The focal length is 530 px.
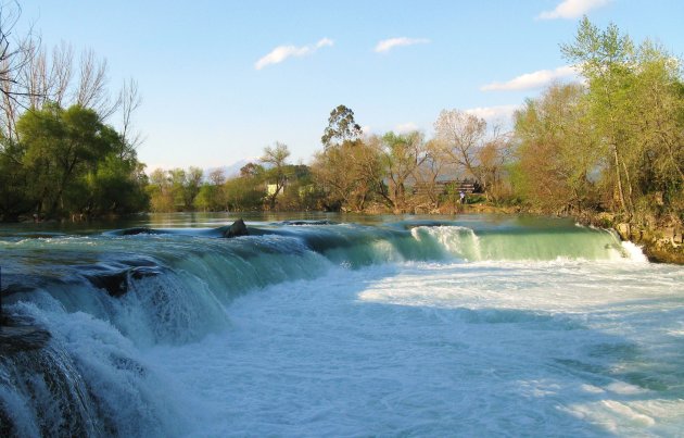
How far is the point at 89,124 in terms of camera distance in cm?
2606

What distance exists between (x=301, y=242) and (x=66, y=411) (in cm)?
1050

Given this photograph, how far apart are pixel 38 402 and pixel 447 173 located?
3629 centimetres

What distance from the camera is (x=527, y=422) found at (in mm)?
4766

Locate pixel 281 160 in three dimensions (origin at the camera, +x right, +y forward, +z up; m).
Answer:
(-6.19, 54.47, 6.02)

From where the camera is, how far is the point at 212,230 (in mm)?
17078

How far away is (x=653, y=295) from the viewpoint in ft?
34.7

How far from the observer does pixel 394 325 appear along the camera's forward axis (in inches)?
325

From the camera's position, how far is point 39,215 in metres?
25.1

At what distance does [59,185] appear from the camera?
25125 millimetres

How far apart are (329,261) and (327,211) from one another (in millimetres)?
31516

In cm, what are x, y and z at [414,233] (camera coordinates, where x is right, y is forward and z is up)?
(237, 1739, -46)

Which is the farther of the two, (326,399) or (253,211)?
(253,211)

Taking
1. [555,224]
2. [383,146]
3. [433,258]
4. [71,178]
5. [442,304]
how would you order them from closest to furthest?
[442,304]
[433,258]
[555,224]
[71,178]
[383,146]

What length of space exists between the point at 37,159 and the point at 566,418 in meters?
25.5

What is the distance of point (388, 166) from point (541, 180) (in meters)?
15.4

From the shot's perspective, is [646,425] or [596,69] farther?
[596,69]

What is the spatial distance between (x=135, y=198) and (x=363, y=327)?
26395 mm

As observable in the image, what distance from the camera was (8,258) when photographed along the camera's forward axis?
366 inches

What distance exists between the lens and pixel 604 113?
17.5 m

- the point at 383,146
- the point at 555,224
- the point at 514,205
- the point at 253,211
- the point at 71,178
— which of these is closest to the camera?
the point at 555,224

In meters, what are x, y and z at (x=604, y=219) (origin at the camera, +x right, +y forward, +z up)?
(9.65, 19.52, 0.00)

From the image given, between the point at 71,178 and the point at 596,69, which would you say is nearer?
the point at 596,69
